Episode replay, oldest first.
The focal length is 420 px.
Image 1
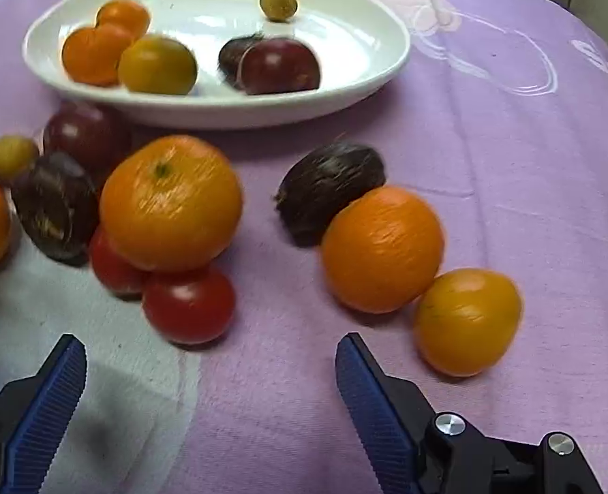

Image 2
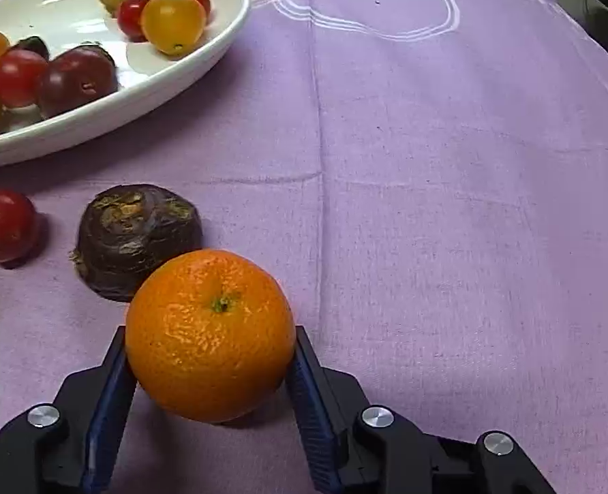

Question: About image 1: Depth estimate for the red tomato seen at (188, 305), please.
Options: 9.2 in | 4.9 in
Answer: 4.9 in

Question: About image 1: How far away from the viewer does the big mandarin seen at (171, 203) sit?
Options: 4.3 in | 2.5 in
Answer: 4.3 in

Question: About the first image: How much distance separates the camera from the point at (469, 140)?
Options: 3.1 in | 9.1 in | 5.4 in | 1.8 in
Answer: 9.1 in

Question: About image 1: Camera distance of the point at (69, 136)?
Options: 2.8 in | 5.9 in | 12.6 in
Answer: 5.9 in

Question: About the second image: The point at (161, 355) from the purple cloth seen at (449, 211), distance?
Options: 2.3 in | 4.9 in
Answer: 4.9 in

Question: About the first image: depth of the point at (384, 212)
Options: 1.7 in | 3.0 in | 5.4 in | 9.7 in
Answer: 5.4 in

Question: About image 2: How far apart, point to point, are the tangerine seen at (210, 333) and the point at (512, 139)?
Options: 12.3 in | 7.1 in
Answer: 7.1 in

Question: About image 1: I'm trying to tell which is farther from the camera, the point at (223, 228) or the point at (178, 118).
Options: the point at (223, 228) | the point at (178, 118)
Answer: the point at (178, 118)

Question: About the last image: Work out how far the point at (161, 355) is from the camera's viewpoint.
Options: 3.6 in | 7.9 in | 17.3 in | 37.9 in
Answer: 3.6 in

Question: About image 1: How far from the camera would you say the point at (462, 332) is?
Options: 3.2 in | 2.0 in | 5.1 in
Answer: 5.1 in

